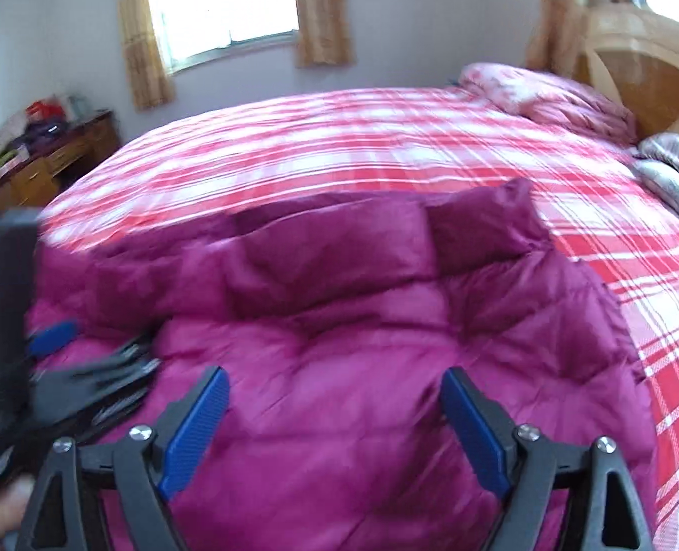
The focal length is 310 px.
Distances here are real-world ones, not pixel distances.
The distance from pixel (x=134, y=435) to pixel (x=263, y=254) is 4 inches.
Depth comparison of pixel (x=267, y=47) and pixel (x=154, y=121): the farther is pixel (x=154, y=121).
By my estimate, pixel (x=261, y=153) is 20 inches from the camera.
Pixel (x=233, y=154) is at a depth of 21 inches.
For pixel (x=263, y=254) versus pixel (x=288, y=32), closer to the camera is pixel (x=263, y=254).
Pixel (x=261, y=153) lies at a distance from pixel (x=267, y=47) of about 66 inches.
